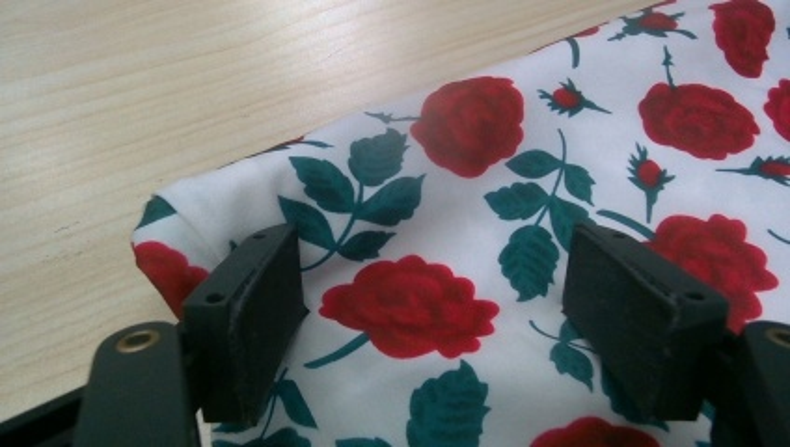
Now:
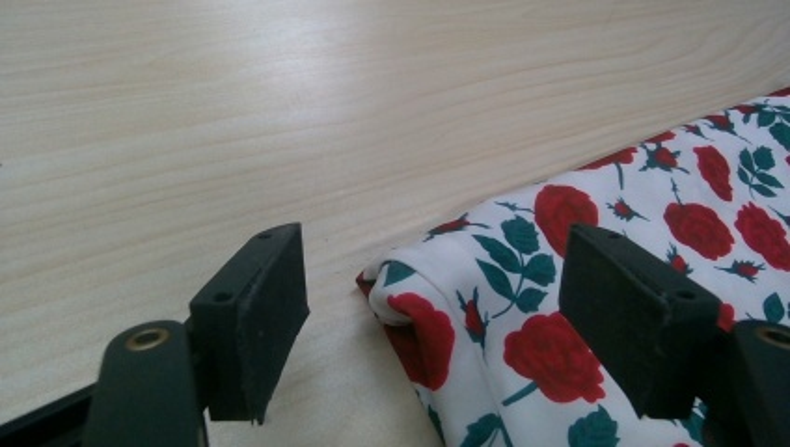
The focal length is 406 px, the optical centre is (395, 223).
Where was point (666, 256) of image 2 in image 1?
[627, 163]
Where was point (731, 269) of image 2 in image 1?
[748, 169]
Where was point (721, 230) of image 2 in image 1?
[739, 117]
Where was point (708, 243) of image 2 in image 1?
[712, 136]
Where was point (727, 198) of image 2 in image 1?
[753, 73]
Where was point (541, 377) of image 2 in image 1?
[386, 333]
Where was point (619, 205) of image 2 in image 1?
[561, 92]
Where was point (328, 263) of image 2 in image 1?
hidden
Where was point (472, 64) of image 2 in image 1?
out of view
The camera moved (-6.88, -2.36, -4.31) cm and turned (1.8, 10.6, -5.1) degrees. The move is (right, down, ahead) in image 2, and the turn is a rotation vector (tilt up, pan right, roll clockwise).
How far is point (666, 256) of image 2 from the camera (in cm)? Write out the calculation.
In image 1: (627, 163)
Lens distortion: small
With the camera's turn undone = (627, 163) rotated by (-1.8, -10.6, 5.1) degrees = (539, 196)
Shift in x = 539 - 666 = -127 px
Pixels from centre = 539 - 395 = 144 px
Depth = (focal length * move right - pixels from centre * move ahead) / shift = (406 * (-6.88) - 144 * (-4.31)) / (-127) = (-2793.28 - (-620.64)) / (-127) = -2172.64 / (-127) = 17.1 cm
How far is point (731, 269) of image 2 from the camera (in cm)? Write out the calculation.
In image 1: (748, 169)
Lens distortion: small
With the camera's turn undone = (748, 169) rotated by (-1.8, -10.6, 5.1) degrees = (635, 212)
Shift in x = 635 - 731 = -96 px
Pixels from centre = 635 - 395 = 240 px
Depth = (focal length * move right - pixels from centre * move ahead) / shift = (406 * (-6.88) - 240 * (-4.31)) / (-96) = (-2793.28 - (-1034.4)) / (-96) = -1758.88 / (-96) = 18.3 cm
